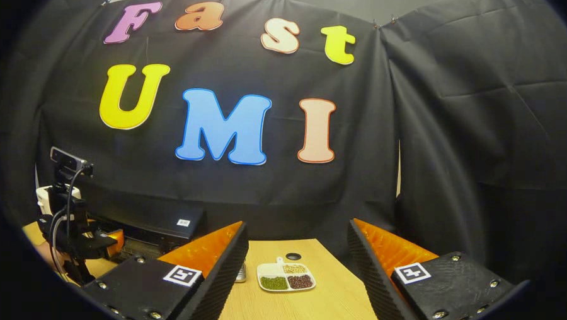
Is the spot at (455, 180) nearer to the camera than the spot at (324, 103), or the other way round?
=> The spot at (455, 180)
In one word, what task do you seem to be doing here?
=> Sorting
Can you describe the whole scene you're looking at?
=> Two gripper fingers with orange inner surfaces and square black-and-white markers reach toward a light wooden table, where a white divided tray holds small green, dark red and pale pieces that look like beans or grains. Behind the table hangs a black cloth with large colourful letters spelling "Fast UMI". On the left there is some black equipment with a camera-like device and cables.
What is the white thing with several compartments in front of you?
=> A divided tray holding small beans or grains
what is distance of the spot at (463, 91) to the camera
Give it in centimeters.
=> 49.0 cm
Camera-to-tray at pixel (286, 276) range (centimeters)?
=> 49.2 cm
